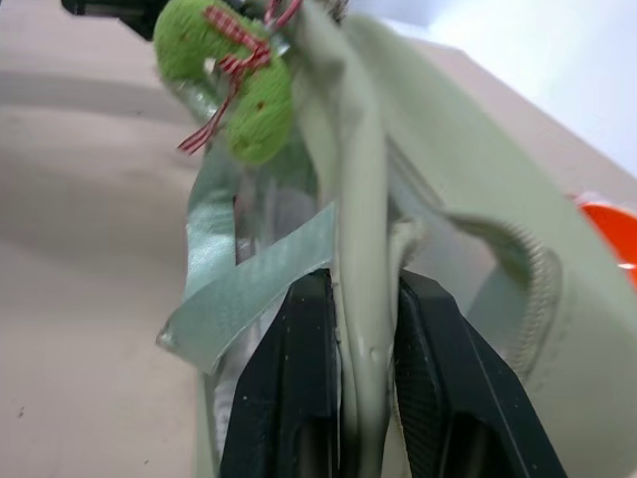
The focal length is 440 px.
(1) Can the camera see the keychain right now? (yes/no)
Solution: yes
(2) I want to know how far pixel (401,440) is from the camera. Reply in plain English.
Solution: Estimated at 0.079 m.
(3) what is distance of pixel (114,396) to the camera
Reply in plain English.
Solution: Its depth is about 0.195 m.
